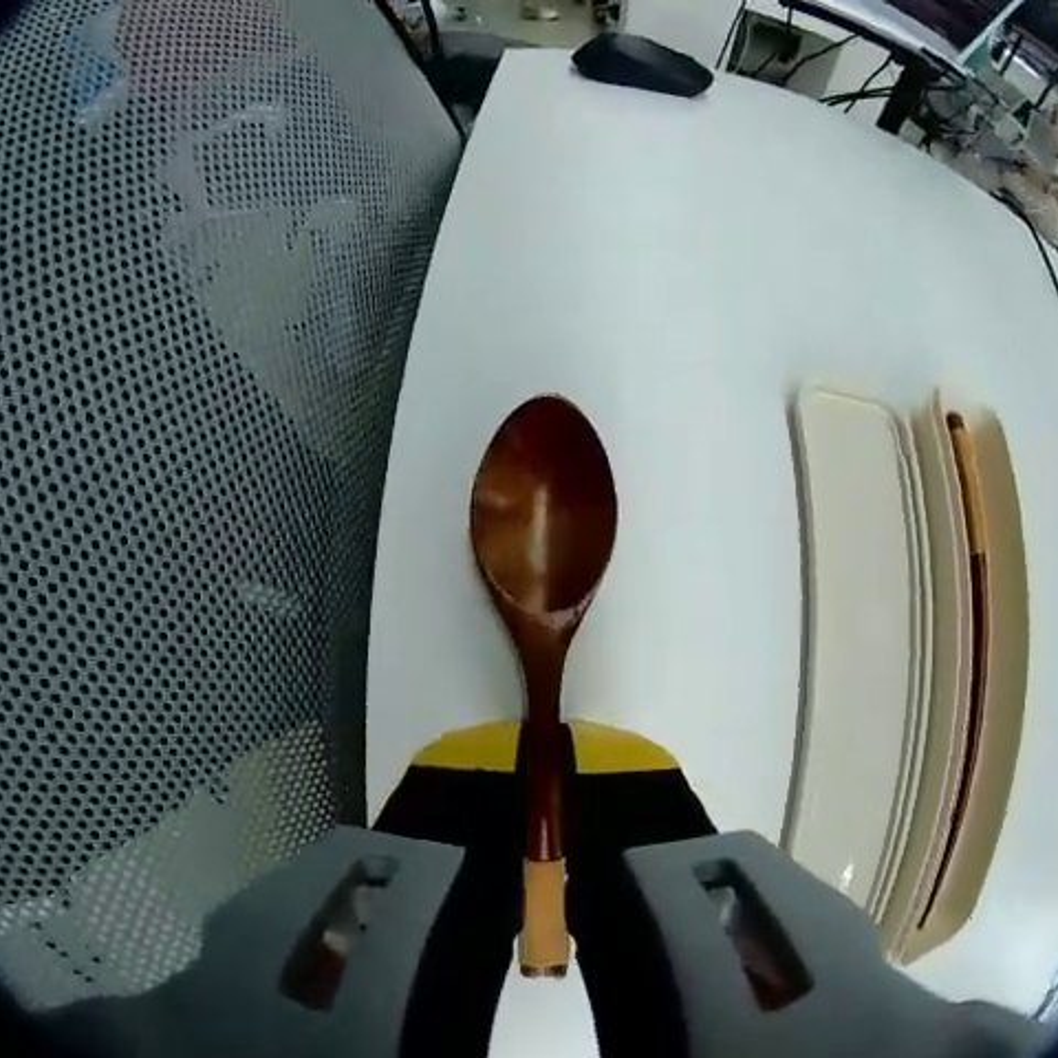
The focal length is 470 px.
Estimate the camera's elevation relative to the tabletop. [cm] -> 13.3
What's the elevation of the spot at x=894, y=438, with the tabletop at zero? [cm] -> 0.0
